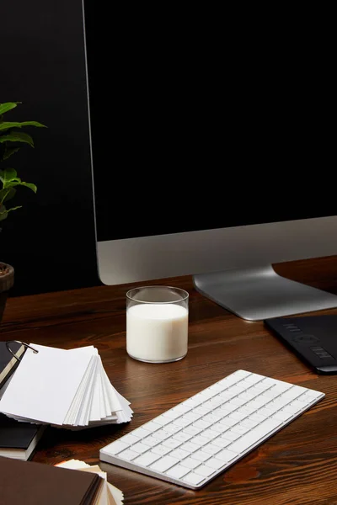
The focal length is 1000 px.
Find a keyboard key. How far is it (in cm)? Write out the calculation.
Pixel: (254, 435)
Endpoints: (231, 449), (277, 420)
Size in the image = √((277 - 231)² + (449 - 420)²) = 54 px
Physical size ≈ 6.2 cm
Distance = focal length · physical size / size in the image = 1000 · 6.2 / 54 = 114.8 cm
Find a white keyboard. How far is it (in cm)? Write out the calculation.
Pixel: (211, 429)
Endpoints: (101, 459), (320, 392)
Size in the image = √((320 - 101)² + (459 - 392)²) = 229 px
Physical size ≈ 25.9 cm
Distance = focal length · physical size / size in the image = 1000 · 25.9 / 229 = 113.1 cm
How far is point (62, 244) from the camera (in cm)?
191.2
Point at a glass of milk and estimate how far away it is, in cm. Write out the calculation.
Pixel: (157, 323)
Endpoints: (157, 286), (157, 362)
Size in the image = 362 - 286 = 76 px
Physical size ≈ 10.2 cm
Distance = focal length · physical size / size in the image = 1000 · 10.2 / 76 = 134.2 cm
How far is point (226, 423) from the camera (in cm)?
114.3
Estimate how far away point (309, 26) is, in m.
1.54
